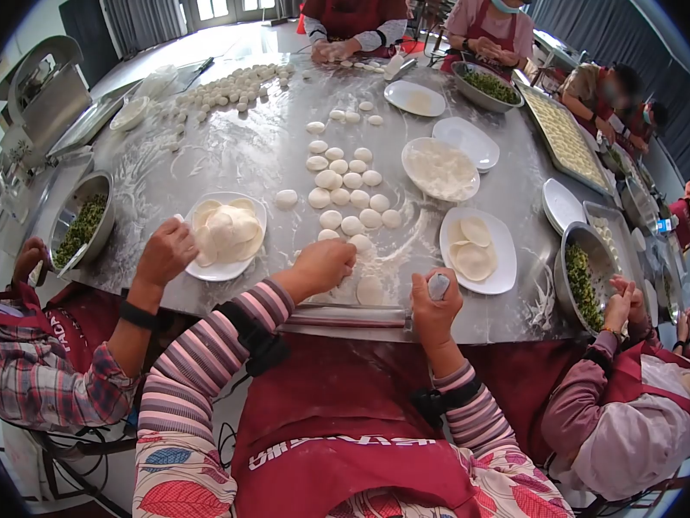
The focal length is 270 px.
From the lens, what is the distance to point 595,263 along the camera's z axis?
471 mm

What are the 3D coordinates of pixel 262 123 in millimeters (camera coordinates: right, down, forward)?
(-217, -355, 608)

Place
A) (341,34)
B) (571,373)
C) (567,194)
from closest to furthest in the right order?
(571,373) < (567,194) < (341,34)

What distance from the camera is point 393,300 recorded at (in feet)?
1.452

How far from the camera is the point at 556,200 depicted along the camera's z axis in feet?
1.809

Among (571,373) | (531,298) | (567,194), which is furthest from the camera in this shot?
(567,194)

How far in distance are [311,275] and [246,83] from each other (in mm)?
697

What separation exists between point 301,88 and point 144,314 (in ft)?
2.391

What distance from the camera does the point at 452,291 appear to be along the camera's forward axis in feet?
1.092

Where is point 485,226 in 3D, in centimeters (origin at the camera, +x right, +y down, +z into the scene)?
(29.8, -6.9, 50.2)

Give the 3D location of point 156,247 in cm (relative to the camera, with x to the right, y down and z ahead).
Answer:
(-26.2, -1.7, 30.0)

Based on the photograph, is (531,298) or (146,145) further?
(146,145)

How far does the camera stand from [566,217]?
1.745 feet

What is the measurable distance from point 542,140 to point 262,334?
1.079 meters

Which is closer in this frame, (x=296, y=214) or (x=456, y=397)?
(x=456, y=397)

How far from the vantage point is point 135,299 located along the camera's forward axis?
292mm

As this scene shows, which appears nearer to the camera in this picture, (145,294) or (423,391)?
(145,294)

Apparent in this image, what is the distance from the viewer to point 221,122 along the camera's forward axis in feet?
1.997

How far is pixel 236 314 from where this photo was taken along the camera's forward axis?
0.298m

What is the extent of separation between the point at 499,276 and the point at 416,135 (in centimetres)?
40.5

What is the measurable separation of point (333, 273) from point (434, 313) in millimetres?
152

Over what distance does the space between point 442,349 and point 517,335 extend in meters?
0.220

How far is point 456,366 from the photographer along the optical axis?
345 millimetres
